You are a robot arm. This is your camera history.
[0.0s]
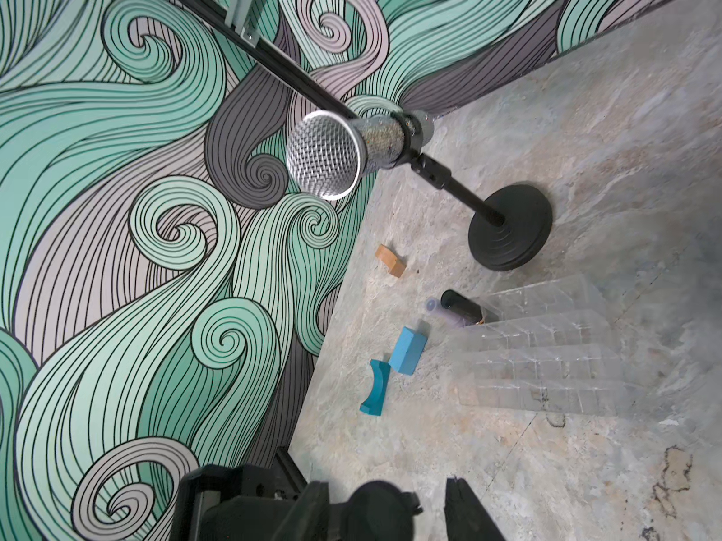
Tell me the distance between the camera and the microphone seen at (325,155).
205 millimeters
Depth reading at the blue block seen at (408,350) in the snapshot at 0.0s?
428 millimeters
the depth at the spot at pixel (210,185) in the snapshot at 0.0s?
585 millimeters
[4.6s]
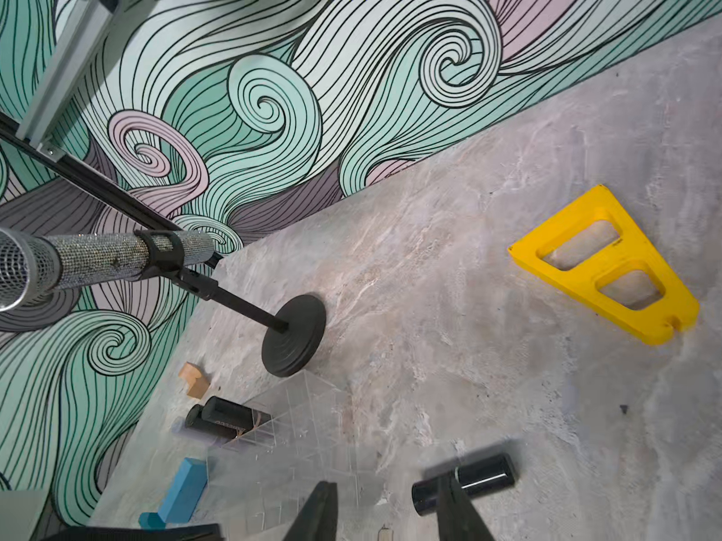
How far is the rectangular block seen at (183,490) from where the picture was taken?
383 millimeters
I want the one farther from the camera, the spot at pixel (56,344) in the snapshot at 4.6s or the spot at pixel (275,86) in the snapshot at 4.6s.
the spot at pixel (56,344) in the snapshot at 4.6s
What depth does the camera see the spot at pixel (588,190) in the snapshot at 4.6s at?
244 millimeters
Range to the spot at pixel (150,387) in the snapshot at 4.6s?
675 millimeters
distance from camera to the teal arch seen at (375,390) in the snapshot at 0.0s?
479 millimeters
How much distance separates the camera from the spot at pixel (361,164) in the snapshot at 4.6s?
486 millimeters
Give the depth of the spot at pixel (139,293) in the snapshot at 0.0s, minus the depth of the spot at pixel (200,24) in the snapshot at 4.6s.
137 millimeters
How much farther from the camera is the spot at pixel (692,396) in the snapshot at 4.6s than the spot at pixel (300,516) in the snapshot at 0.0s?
90 millimeters
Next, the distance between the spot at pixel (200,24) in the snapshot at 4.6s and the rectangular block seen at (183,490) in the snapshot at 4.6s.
534 millimeters
